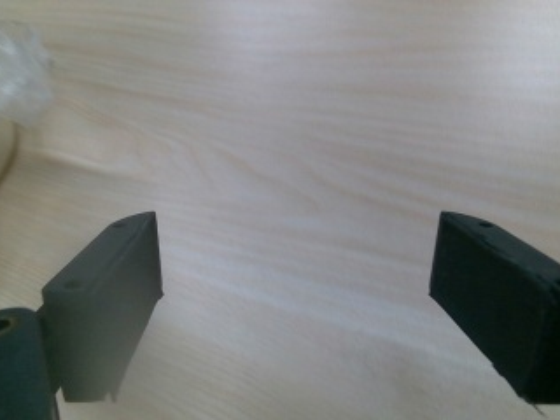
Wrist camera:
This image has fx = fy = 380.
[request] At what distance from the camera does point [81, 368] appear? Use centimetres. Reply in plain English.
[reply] The estimated depth of point [81, 368] from the camera is 6.5 centimetres.
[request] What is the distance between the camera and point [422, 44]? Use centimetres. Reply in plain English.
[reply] The distance between the lens and point [422, 44] is 23.3 centimetres.
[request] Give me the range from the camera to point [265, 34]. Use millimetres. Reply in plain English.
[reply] The estimated depth of point [265, 34] from the camera is 262 millimetres.
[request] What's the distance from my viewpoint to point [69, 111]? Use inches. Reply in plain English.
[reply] In camera coordinates, point [69, 111] has a depth of 9.7 inches.
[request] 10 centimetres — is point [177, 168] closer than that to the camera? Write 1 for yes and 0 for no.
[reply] 0
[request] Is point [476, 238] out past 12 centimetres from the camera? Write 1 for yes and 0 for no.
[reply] 0
